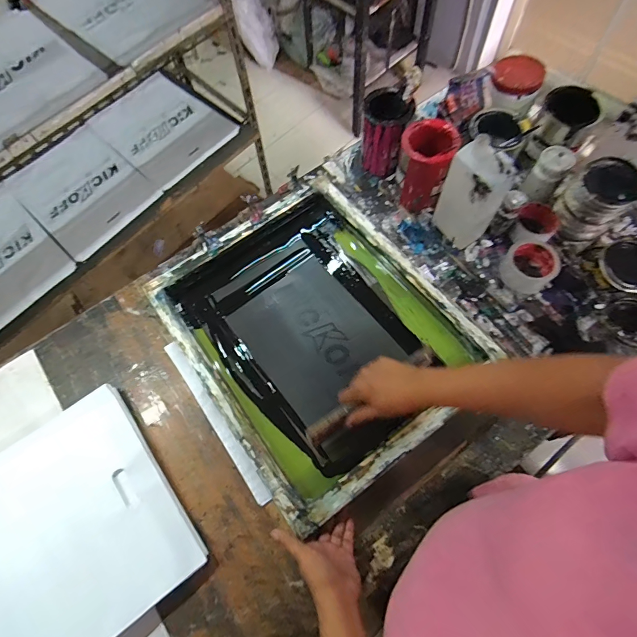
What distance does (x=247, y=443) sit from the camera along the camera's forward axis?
0.649m

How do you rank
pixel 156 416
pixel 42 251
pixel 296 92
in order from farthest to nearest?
pixel 296 92
pixel 42 251
pixel 156 416

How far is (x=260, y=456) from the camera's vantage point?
0.640 m

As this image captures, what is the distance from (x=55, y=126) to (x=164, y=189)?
39.4cm

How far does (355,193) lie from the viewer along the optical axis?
0.896 m

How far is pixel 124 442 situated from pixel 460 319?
25.45 inches

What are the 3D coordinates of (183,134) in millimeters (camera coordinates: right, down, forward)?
(-529, -719, 1496)

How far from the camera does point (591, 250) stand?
2.660ft

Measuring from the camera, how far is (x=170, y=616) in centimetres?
61.0

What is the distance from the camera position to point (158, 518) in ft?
2.121

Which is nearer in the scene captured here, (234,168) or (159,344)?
(159,344)

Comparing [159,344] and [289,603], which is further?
[159,344]

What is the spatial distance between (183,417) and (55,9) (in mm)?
1386

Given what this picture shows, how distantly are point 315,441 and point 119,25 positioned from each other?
1318mm

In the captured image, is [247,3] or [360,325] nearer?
[360,325]

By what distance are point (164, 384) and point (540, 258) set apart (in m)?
0.777

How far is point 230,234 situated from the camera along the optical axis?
0.827 metres

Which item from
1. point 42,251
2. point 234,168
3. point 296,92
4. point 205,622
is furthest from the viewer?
point 296,92

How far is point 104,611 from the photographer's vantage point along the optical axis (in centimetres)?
60.7

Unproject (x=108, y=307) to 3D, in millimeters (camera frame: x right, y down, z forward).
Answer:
(-461, -24, 839)

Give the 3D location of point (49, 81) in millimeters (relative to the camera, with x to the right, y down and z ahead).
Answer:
(-753, -663, 1071)

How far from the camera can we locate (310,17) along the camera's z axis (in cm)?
182.7

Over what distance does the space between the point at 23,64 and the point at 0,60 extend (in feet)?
0.286
